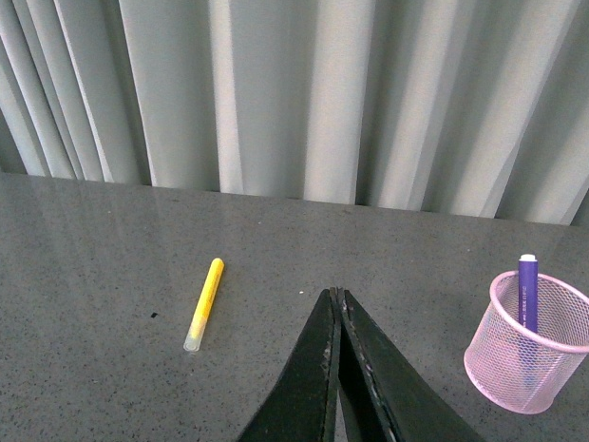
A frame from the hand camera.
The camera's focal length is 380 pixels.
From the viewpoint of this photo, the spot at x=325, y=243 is 541 mm away.
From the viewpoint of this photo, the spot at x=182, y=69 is 560 mm away.
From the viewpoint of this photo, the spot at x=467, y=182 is 615 mm away.
